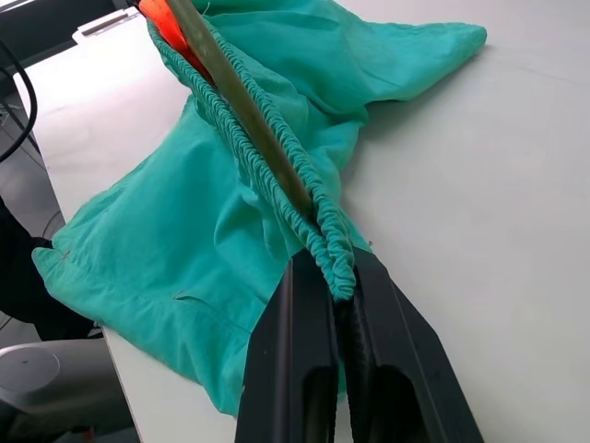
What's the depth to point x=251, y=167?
That's 0.098 m.

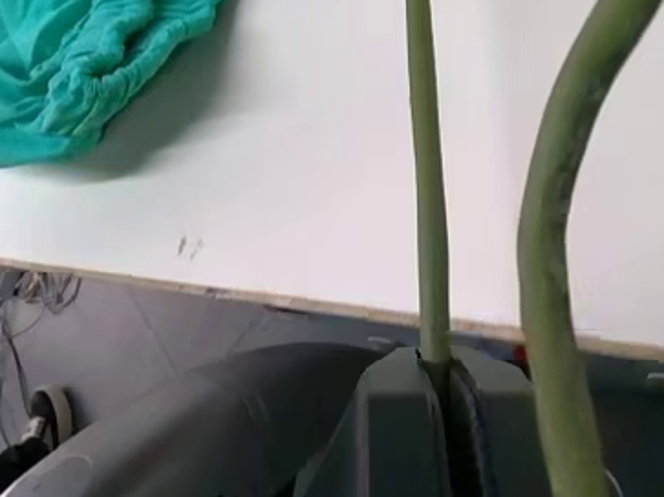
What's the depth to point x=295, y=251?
That's 0.176 m.

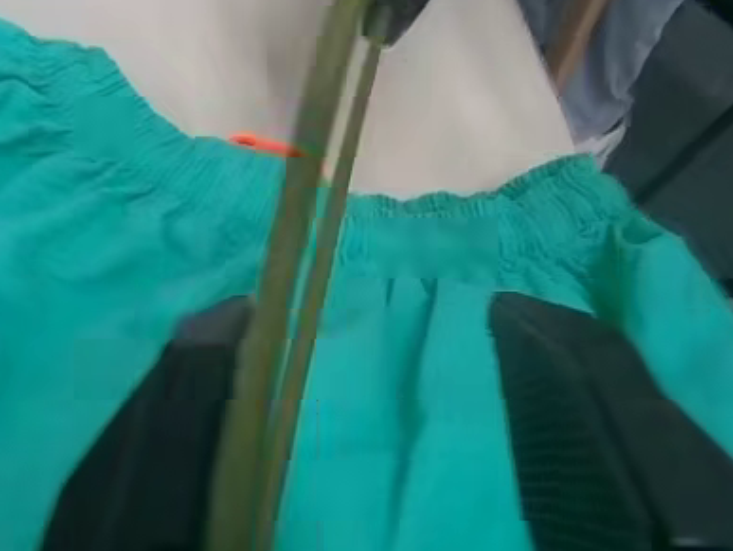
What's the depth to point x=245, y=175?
That's 0.249 m.

